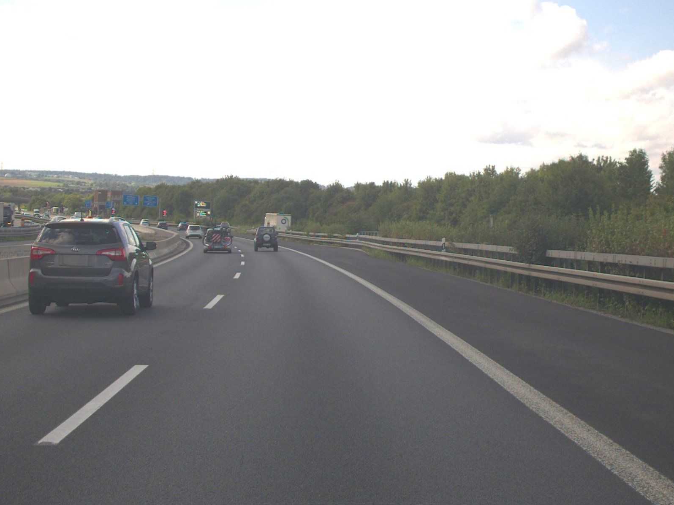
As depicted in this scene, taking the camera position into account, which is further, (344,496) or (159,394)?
(159,394)

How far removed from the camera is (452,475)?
9.24m

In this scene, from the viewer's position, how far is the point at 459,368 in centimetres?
1623

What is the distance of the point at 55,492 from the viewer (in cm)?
845

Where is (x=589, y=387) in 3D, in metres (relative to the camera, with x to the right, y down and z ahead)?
(2.53, 1.35, 14.54)

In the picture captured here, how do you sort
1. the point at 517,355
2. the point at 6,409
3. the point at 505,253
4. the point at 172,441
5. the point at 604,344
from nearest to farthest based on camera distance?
the point at 172,441 → the point at 6,409 → the point at 517,355 → the point at 604,344 → the point at 505,253

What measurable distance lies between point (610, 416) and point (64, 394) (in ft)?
16.6

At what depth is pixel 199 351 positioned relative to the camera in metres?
18.0

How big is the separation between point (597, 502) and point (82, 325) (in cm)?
1580

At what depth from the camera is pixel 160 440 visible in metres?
10.6

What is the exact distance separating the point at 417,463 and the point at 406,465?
113 millimetres

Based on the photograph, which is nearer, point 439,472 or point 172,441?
point 439,472

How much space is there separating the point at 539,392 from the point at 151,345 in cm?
668

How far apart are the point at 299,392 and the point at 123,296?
10167mm

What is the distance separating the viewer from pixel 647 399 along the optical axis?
1351 centimetres

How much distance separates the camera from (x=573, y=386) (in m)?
14.5

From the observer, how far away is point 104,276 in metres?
23.3

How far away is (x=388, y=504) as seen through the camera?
26.9ft

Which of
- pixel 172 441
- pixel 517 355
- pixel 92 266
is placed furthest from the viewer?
pixel 92 266

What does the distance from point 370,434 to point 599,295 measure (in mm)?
22878

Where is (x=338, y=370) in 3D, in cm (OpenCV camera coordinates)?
(2, 129, 1587)

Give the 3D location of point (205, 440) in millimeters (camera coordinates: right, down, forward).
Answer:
(-963, 1367, 10579)

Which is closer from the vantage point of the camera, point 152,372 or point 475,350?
point 152,372
